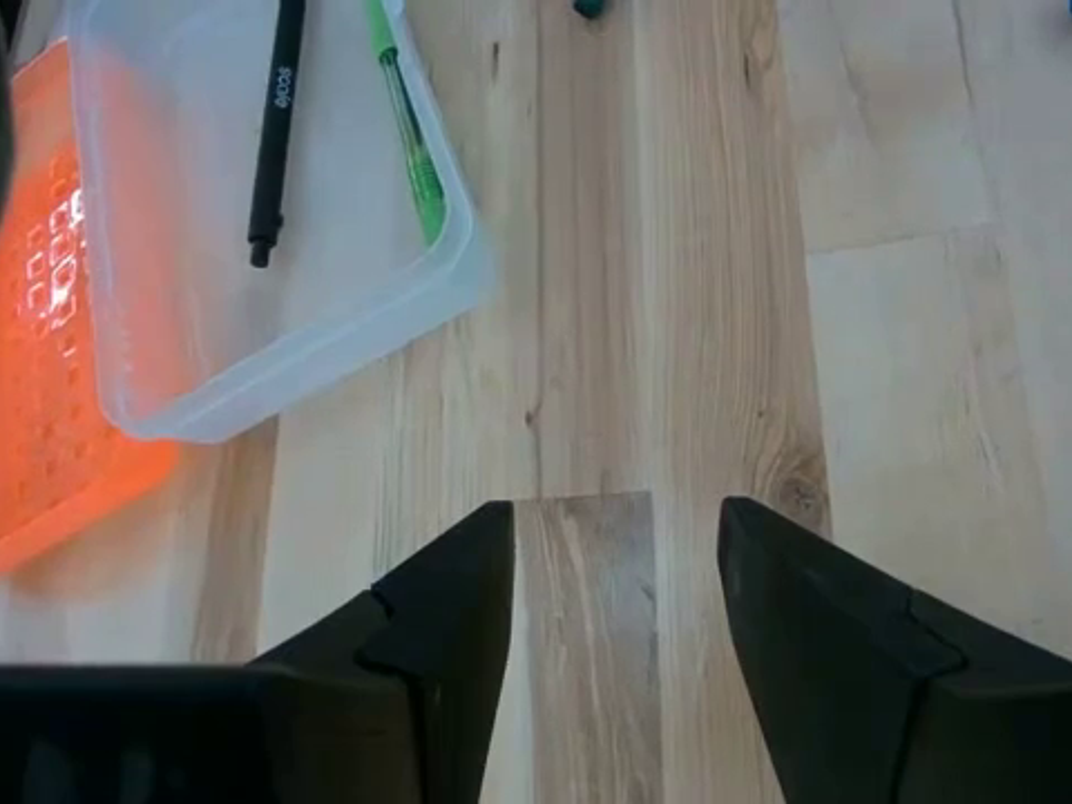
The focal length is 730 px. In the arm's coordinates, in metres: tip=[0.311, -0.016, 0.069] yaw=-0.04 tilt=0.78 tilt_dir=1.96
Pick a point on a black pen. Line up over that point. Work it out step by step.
Black pen: at (273, 135)
Spot straight below the gripper: (718, 587)
Gap right in the picture ≈ -0.148 m
Gap up in the picture ≈ 0.169 m
Picture right, in the arm's axes = (cos(yaw), sin(yaw)) = (cos(-0.04), sin(-0.04)) = (0.999, -0.040)
Picture up, in the arm's axes = (-sin(yaw), cos(yaw)) = (0.040, 0.999)
Move = gap right × picture right + gap up × picture up = -0.148 × (0.999, -0.040) + 0.169 × (0.040, 0.999) = (-0.141, 0.175) m
New position = tip + move = (0.311, -0.016) + (-0.141, 0.175) = (0.170, 0.159) m
Distance to move = √((-0.141)² + 0.175²) = 0.225 m
Lined up before the move (within 0.02 m)? 0.225 ≥ 0.02, so no
